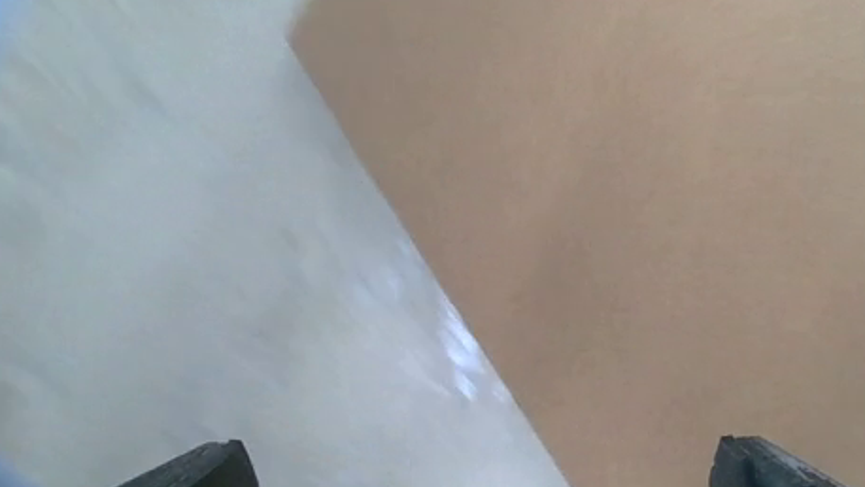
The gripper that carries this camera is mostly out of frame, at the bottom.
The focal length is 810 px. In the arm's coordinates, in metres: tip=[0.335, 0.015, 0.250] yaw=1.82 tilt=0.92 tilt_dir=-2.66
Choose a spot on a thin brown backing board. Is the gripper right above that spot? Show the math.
Thin brown backing board: pixel (841, 157)
Spot straight below the gripper: (617, 419)
Error right in the picture ≈ 0.072 m
Error up in the picture ≈ 0.079 m
Picture right, in the arm's axes = (cos(yaw), sin(yaw)) = (cos(1.82), sin(1.82)) = (-0.247, 0.969)
Picture up, in the arm's axes = (-sin(yaw), cos(yaw)) = (-0.969, -0.247)
Move = error right × picture right + error up × picture up = 0.072 × (-0.247, 0.969) + 0.079 × (-0.969, -0.247) = (-0.094, 0.050) m
New position = tip + move = (0.335, 0.015) + (-0.094, 0.050) = (0.241, 0.065) m
Length of the move = √((-0.094)² + 0.050²) = 0.106 m
Lined up (within 0.02 m)? 0.106 ≥ 0.02, so no
